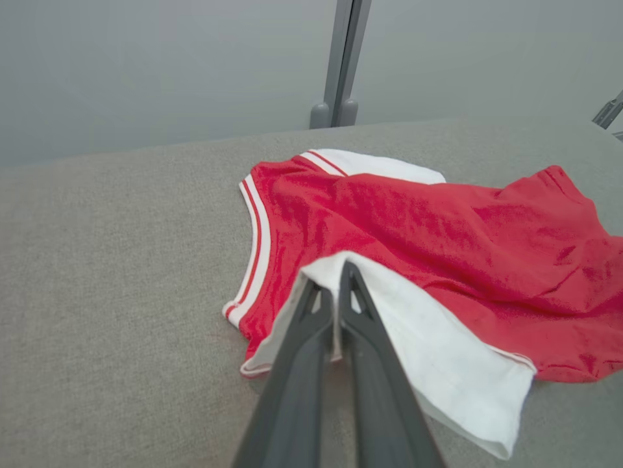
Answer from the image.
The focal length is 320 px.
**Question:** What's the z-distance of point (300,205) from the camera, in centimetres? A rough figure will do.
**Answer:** 29

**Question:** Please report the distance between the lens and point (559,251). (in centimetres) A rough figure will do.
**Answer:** 28

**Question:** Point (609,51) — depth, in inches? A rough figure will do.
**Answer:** 29

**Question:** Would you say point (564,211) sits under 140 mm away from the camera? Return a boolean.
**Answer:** false

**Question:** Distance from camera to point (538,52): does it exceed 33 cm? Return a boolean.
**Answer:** true

